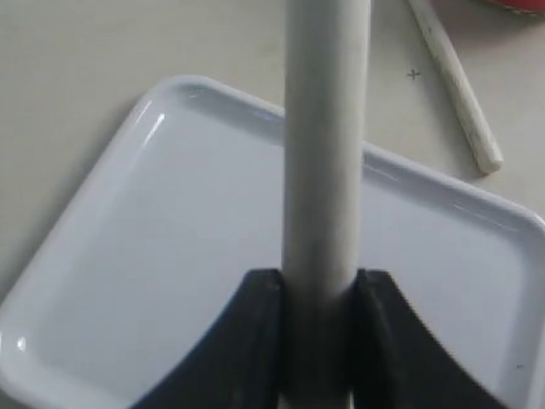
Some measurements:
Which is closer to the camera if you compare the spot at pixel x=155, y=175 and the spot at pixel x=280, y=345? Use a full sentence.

Of the spot at pixel x=155, y=175 and the spot at pixel x=280, y=345, the one in front from the camera's view is the spot at pixel x=280, y=345.

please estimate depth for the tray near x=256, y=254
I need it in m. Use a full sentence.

Relative to the camera, the tray near x=256, y=254 sits at a depth of 0.348 metres.

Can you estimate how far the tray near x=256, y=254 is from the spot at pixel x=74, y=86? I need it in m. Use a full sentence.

As the crow flies, the spot at pixel x=74, y=86 to the tray near x=256, y=254 is 0.153 metres.

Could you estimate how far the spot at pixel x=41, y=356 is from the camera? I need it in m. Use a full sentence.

Looking through the camera, the spot at pixel x=41, y=356 is about 0.324 metres away.

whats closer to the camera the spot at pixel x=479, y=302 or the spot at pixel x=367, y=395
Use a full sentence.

Out of the spot at pixel x=479, y=302 and the spot at pixel x=367, y=395, closest to the camera is the spot at pixel x=367, y=395.

